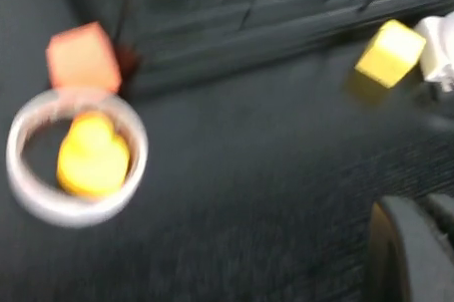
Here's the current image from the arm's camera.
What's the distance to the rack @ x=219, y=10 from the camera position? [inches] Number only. 20.2
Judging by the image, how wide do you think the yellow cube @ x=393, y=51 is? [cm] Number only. 4.0
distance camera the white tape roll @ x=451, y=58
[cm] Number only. 53.2
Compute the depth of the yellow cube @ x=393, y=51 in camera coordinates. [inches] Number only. 20.1
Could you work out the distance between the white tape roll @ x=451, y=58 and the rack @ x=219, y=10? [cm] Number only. 20.9
